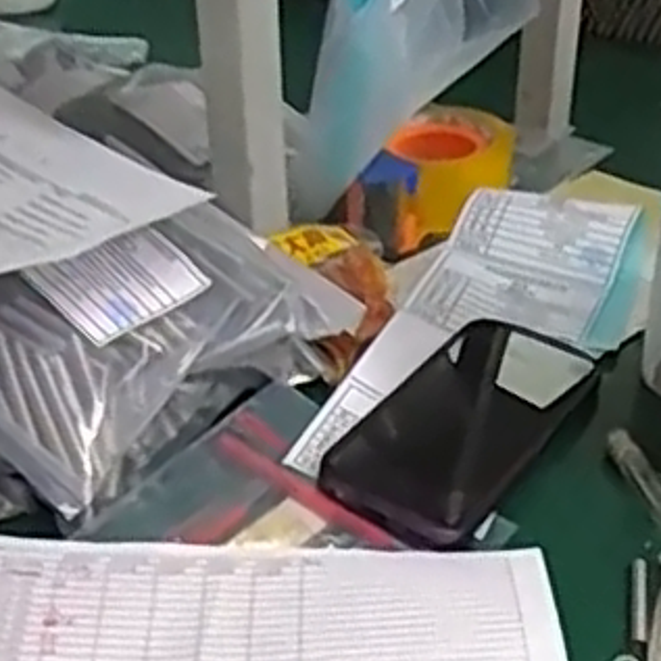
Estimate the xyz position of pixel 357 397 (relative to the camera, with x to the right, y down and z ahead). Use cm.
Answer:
(1.4, 3.4, 60.5)

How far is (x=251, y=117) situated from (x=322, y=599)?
0.272 metres

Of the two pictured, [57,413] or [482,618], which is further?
[57,413]

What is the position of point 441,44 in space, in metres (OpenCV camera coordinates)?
(0.064, -0.165, 0.698)

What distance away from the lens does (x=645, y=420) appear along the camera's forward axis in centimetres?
63.8

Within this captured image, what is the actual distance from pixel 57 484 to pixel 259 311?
0.132m

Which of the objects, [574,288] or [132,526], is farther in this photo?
[574,288]

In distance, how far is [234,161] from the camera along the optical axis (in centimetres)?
65.2

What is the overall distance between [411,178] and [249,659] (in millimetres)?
367

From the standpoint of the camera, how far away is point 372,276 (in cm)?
68.9

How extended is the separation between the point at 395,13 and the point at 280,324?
0.624ft

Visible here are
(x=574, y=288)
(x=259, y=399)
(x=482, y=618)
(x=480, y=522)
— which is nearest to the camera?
(x=482, y=618)

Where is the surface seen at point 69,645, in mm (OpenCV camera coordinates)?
(-106, 128, 481)

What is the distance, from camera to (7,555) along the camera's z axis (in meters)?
0.511

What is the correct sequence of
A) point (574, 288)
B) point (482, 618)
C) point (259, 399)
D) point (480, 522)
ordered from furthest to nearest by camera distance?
point (574, 288)
point (259, 399)
point (480, 522)
point (482, 618)

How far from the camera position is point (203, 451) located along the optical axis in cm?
58.5

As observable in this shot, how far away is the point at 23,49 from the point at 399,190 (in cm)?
45.9

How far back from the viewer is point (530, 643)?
47.1cm

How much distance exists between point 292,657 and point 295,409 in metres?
0.168

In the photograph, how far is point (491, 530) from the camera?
0.543 m

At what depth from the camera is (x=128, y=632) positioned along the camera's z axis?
486 mm

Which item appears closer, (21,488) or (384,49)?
(21,488)

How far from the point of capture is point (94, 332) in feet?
1.806
